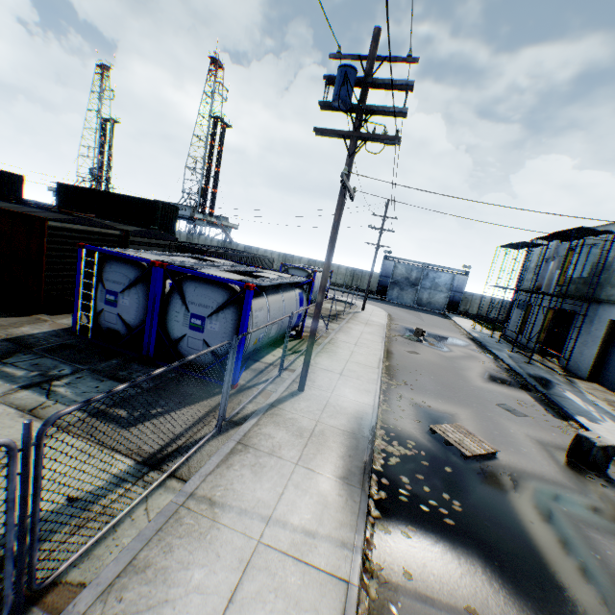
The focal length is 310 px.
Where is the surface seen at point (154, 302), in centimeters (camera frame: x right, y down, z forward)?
(-459, -16, 920)

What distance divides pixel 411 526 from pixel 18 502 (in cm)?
613

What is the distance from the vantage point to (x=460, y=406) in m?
11.4

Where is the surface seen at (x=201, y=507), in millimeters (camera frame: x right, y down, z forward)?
(-1652, 3118, 4785)

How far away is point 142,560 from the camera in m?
3.88

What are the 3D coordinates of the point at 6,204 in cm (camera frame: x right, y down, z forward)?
(-1180, -405, 1205)

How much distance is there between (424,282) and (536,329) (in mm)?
18169

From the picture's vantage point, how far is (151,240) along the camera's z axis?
15.3 m

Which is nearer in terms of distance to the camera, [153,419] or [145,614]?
[145,614]

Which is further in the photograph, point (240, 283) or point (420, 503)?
point (240, 283)

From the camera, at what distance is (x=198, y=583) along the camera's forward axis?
12.3 ft

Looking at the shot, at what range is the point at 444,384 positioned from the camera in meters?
13.4

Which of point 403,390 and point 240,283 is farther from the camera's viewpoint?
point 403,390

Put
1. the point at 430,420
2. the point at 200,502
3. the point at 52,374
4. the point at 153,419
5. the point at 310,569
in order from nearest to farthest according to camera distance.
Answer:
1. the point at 310,569
2. the point at 200,502
3. the point at 153,419
4. the point at 52,374
5. the point at 430,420

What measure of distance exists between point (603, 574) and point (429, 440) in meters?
3.78

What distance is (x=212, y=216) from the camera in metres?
63.7

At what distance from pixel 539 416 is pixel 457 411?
13.0 feet

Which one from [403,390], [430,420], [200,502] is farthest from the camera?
[403,390]

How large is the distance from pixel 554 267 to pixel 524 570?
21009 millimetres

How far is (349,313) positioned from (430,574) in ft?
69.1

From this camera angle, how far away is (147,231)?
15.0 metres

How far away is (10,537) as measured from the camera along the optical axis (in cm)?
280

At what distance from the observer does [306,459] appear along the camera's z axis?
6398 mm
